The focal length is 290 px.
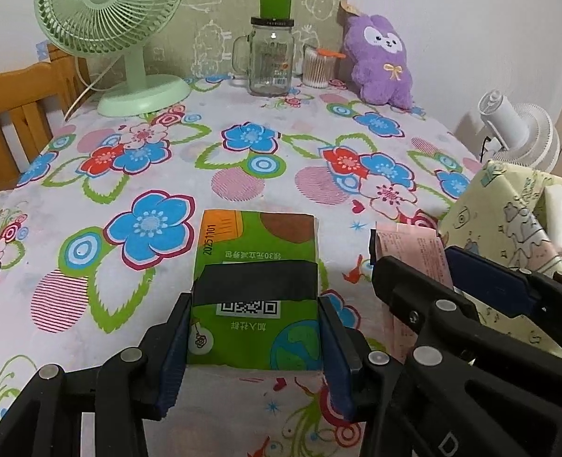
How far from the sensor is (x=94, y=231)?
8.62 inches

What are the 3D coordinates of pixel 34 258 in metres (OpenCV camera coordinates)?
(-0.220, 0.028, 0.187)

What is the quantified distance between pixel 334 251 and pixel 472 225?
12.0 cm

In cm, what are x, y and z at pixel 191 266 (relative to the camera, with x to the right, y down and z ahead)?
(-6.7, 2.9, 20.9)

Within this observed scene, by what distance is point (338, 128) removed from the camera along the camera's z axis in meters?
0.394

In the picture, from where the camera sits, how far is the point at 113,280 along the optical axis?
0.189 m

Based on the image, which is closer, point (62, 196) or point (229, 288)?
point (229, 288)

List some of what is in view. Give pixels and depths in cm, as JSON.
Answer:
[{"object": "green tissue pack", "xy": [257, 290], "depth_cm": 10.7}]

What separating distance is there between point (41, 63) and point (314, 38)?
0.588 m

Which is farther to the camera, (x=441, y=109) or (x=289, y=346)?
(x=441, y=109)

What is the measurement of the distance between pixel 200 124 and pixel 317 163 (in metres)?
0.173

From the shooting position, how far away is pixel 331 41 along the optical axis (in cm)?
52.5

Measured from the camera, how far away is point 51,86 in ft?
1.324

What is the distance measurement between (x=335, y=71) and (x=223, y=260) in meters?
0.600

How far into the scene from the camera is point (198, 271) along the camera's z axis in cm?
11.0

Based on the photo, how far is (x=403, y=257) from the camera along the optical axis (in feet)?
0.408

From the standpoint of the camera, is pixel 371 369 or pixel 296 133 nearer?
pixel 371 369

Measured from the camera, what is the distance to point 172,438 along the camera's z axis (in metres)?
0.123
